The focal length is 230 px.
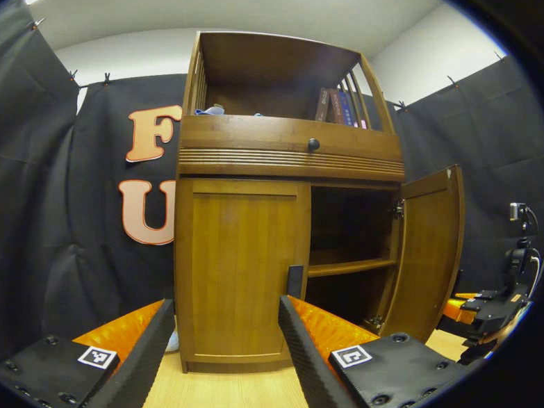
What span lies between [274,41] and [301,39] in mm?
104

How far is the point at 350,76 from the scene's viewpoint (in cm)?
78.2

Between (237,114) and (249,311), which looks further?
(237,114)

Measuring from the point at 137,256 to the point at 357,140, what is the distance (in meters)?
1.027

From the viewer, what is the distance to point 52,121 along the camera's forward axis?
1.806 feet

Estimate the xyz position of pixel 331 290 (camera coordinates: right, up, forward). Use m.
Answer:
(0.258, -0.395, 0.834)

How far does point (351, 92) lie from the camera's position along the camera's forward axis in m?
0.737

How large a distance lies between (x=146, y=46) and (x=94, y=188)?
1590 millimetres

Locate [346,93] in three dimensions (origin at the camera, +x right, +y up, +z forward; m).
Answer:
(0.335, 0.507, 0.786)

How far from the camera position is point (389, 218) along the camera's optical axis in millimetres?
566

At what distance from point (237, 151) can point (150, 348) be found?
423 mm

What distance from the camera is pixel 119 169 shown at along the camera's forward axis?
0.847m

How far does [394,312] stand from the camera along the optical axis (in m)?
0.475

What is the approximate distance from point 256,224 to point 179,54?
1.719 metres

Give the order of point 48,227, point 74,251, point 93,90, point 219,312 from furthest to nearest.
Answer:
point 93,90 → point 74,251 → point 48,227 → point 219,312

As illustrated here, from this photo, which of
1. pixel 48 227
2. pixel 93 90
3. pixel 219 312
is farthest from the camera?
pixel 93 90

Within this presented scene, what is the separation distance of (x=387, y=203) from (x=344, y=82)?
65.3cm

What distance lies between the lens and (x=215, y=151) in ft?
1.428

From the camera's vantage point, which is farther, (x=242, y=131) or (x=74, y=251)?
(x=74, y=251)

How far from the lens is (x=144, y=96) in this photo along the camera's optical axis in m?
0.913

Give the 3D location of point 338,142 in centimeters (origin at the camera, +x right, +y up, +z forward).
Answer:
(16.2, 16.1, 49.7)

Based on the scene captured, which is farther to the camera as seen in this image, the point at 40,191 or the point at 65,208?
the point at 65,208

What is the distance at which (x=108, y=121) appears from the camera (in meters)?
0.840
